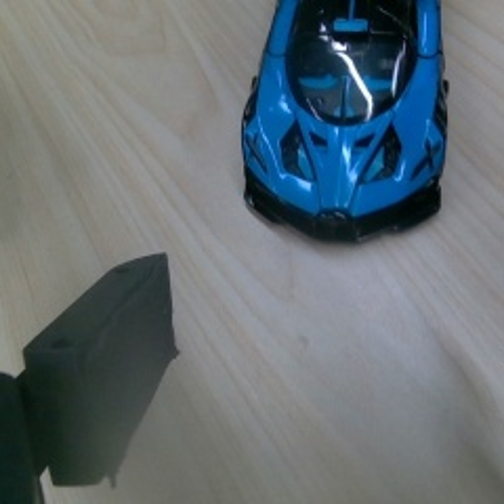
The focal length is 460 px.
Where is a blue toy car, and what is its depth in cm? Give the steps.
Position in the image: (345, 108)
Opposite edges: (244, 119), (446, 119)
Size in the image = 446 - 244 = 202 px
Physical size ≈ 6.6 cm
Depth = focal length × physical size / size in the image = 460 × 6.6 / 202 = 15.0 cm
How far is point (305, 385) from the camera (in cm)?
13.6
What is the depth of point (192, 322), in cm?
14.8
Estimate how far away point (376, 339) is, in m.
0.140
